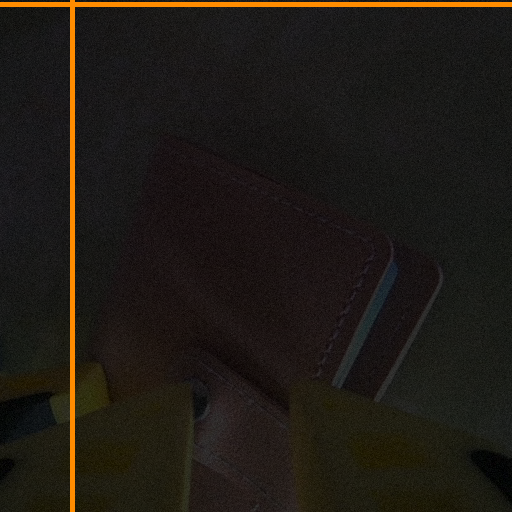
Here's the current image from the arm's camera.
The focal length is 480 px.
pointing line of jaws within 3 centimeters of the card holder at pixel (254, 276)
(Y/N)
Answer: Y
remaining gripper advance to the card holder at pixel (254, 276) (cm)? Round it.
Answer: Estimated 2 centimeters.
